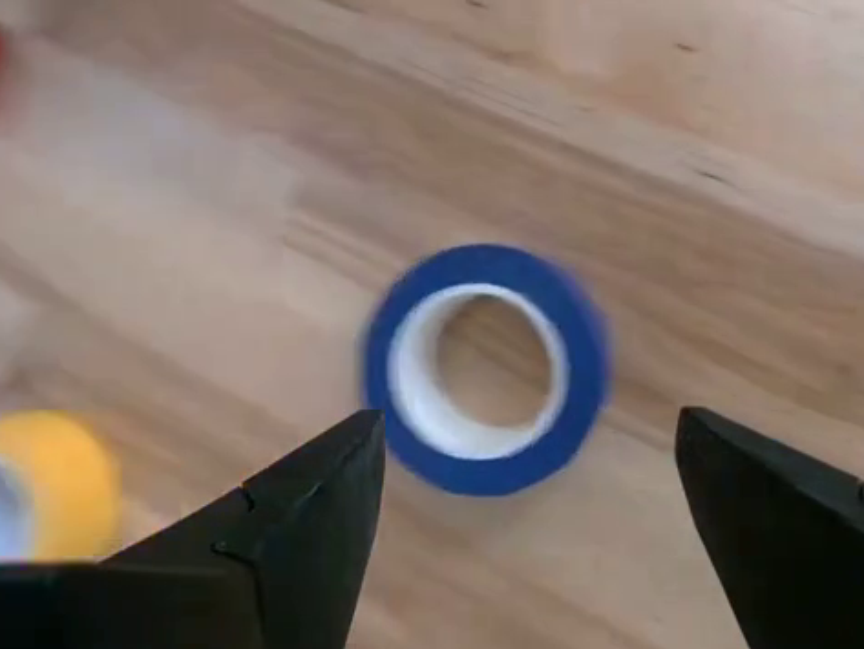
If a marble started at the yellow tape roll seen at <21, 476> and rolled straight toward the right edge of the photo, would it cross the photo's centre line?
yes

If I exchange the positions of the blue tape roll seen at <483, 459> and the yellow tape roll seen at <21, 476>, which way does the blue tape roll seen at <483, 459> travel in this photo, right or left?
left

